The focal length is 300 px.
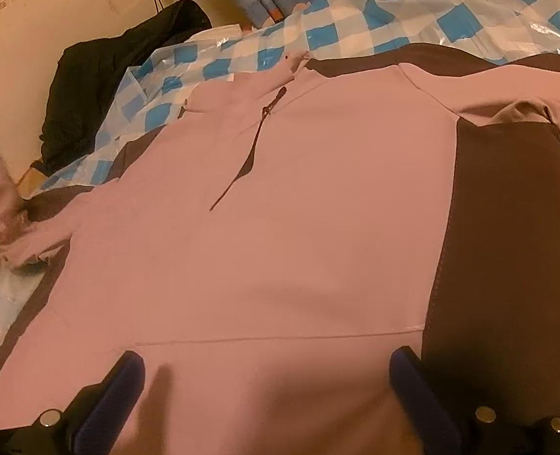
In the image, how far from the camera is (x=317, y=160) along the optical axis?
0.618 feet

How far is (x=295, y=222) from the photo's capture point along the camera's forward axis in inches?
5.94

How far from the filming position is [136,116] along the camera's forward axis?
575 mm

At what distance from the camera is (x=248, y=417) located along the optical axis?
0.09m

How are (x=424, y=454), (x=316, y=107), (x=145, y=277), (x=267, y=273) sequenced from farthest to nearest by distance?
(x=316, y=107) > (x=145, y=277) > (x=267, y=273) > (x=424, y=454)

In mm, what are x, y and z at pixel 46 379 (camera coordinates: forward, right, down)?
(161, -183, 111)

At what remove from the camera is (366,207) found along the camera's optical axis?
133mm

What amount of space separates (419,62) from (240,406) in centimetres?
27.9

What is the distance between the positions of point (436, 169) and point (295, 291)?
8.7 centimetres

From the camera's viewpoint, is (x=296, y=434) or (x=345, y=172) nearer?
(x=296, y=434)

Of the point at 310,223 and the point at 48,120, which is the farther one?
the point at 48,120

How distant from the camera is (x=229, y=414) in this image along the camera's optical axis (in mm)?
90

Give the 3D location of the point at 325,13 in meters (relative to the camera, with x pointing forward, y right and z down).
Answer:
(0.463, 0.088, -0.410)

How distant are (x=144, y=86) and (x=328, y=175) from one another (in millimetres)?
642

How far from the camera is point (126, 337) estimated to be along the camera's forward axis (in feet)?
0.50

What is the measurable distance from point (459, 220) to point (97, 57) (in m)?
0.95

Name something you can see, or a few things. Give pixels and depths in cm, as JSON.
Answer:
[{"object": "black garment", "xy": [108, 87], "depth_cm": 65.1}, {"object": "wide dark brown side panel", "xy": [521, 255], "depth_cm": 7.8}, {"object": "blue-and-white checkered sheet", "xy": [369, 33], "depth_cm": 39.8}, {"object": "pink hoodie", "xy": [276, 234], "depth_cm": 15.1}, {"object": "thin dark drawstring", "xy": [251, 147], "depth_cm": 27.8}]

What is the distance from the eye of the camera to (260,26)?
0.73m
